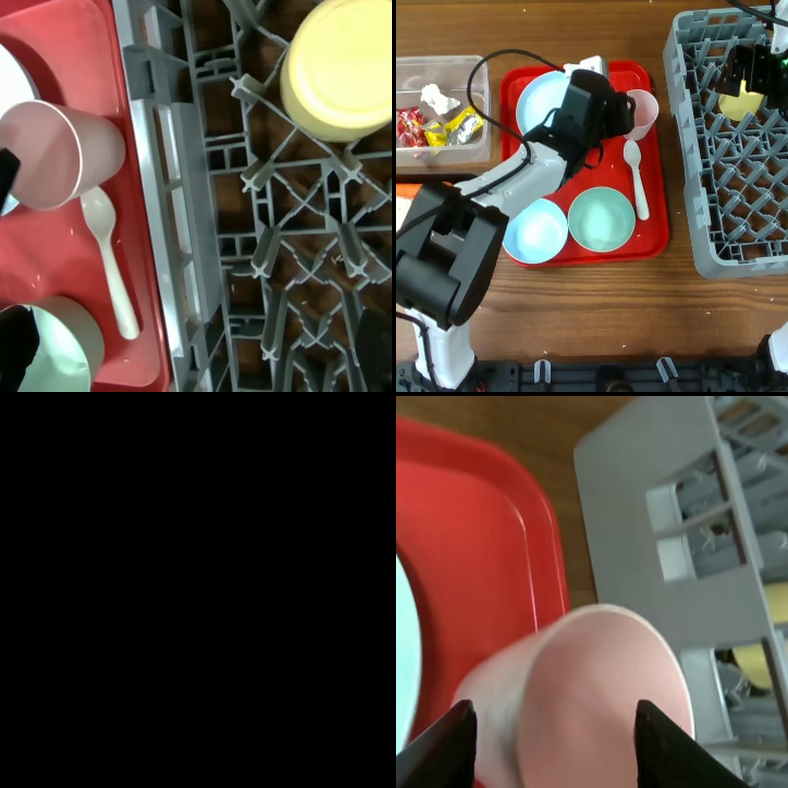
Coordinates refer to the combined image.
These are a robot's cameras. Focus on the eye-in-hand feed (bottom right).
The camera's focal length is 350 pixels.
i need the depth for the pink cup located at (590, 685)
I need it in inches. 5.7 inches.
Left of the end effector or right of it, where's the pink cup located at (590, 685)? Right.
